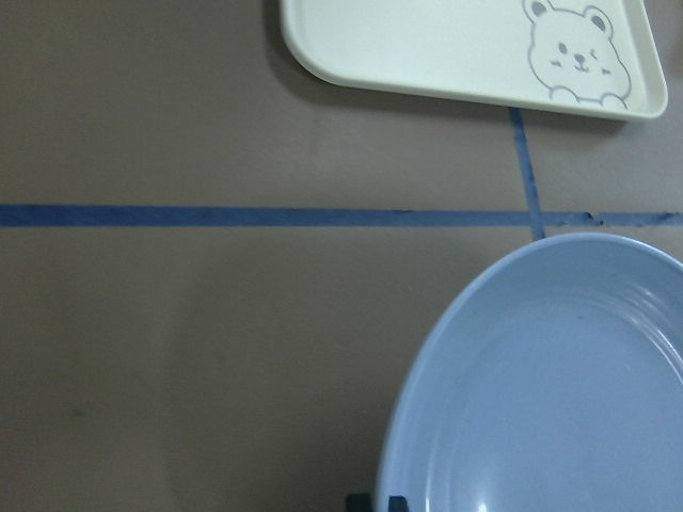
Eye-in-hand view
I want to know how far point 666,449 is from point 334,275. In mm, please. A rough figure will do. Use a full sentence. Taking depth into account, point 666,449 and point 334,275 are 170 mm apart.
From the camera's viewpoint, is point 284,101 closer in than point 666,449? no
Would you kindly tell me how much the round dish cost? I'm sorry, but the photo can't tell me what the round dish cost.
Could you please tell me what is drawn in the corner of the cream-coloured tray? It is a simple line drawing of a bear with one eye winking.
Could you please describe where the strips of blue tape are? The strips of blue tape are on the brownish-grey surface, crossing each other near the round dish.
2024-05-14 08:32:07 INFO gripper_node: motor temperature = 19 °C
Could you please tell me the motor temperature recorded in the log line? It is 19 °C.
